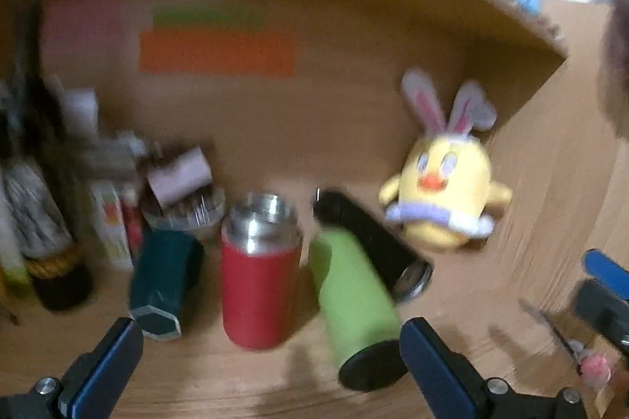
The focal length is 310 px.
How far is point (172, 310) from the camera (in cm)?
23.9
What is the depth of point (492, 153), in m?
0.404
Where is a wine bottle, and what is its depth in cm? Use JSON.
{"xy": [35, 165], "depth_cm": 19.2}
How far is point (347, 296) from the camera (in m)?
0.254
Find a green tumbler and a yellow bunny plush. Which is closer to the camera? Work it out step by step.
Green tumbler: pixel (356, 305), depth ≈ 24.0 cm
Yellow bunny plush: pixel (442, 190), depth ≈ 38.8 cm
Comparison: 24.0 < 38.8
Closer to the camera: green tumbler
